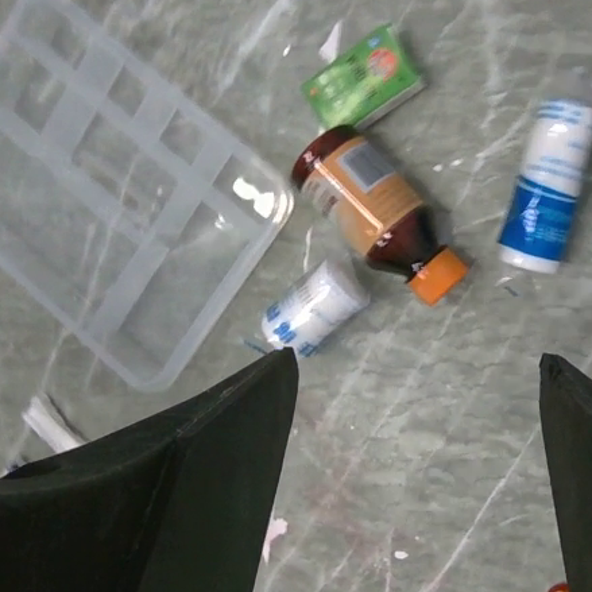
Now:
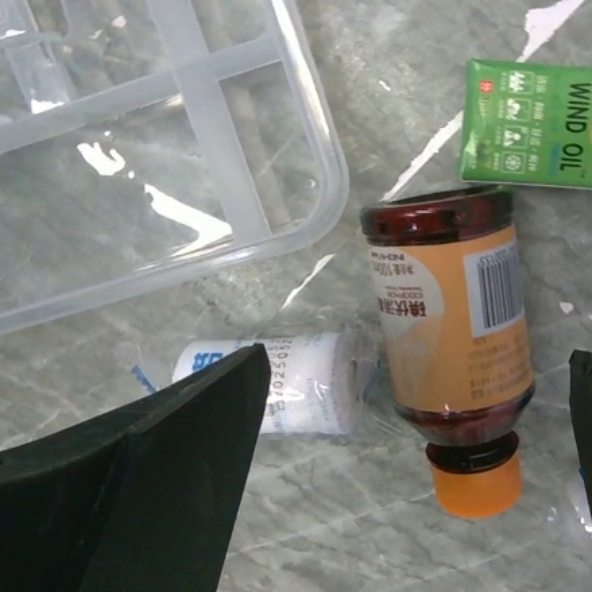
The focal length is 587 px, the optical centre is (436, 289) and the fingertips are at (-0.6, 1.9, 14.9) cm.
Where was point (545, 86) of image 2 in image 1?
[337, 72]
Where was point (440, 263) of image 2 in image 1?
[326, 169]
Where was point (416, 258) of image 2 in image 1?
[316, 176]
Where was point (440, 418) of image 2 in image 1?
[378, 246]
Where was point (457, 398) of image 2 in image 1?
[377, 230]
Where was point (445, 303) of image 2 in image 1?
[341, 187]
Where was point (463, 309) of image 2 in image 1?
[351, 184]
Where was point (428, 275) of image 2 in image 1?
[326, 180]
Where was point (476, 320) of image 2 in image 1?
[361, 185]
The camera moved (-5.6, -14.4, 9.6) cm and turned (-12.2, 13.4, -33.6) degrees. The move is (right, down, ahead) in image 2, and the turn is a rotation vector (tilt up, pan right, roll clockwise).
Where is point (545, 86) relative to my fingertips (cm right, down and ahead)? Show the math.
Same point in image 1: (337, 72)
Lens distortion: small
With the camera's turn undone = (337, 72) rotated by (12.2, -13.4, 33.6) degrees = (379, -158)
Shift in y = -158 - 86 = -244 px
Pixels from centre = -158 - 289 = -447 px
Depth = (focal length * move down - pixels from centre * move ahead) / shift = (587 * (-14.4) - (-447) * 9.6) / (-244) = (-8452.8 - (-4291.2)) / (-244) = -4161.6 / (-244) = 17.1 cm
Right of the camera = (x - centre x) * depth / focal length = (545 - 436) * 17.1 / 587 = 3.2 cm
Down from the camera = (y - centre y) * depth / focal length = (86 - 289) * 17.1 / 587 = -5.9 cm
Offset = (right, down, depth) - fingertips = (3.2, -5.9, 17.1) - (-0.6, 1.9, 14.9) = (3.8, -7.8, 2.2) cm
Would closing now pinch that exact spot? no
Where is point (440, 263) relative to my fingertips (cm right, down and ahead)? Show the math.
Same point in image 1: (326, 169)
Lens distortion: small
With the camera's turn undone = (326, 169) rotated by (12.2, -13.4, 33.6) degrees = (307, -65)
Shift in y = -65 - 263 = -328 px
Pixels from centre = -65 - 289 = -354 px
Depth = (focal length * move down - pixels from centre * move ahead) / shift = (587 * (-14.4) - (-354) * 9.6) / (-328) = (-8452.8 - (-3398.4)) / (-328) = -5054.4 / (-328) = 15.4 cm
Right of the camera = (x - centre x) * depth / focal length = (440 - 436) * 15.4 / 587 = 0.1 cm
Down from the camera = (y - centre y) * depth / focal length = (263 - 289) * 15.4 / 587 = -0.7 cm
Offset = (right, down, depth) - fingertips = (0.1, -0.7, 15.4) - (-0.6, 1.9, 14.9) = (0.7, -2.6, 0.5) cm
Would closing now pinch that exact spot? no
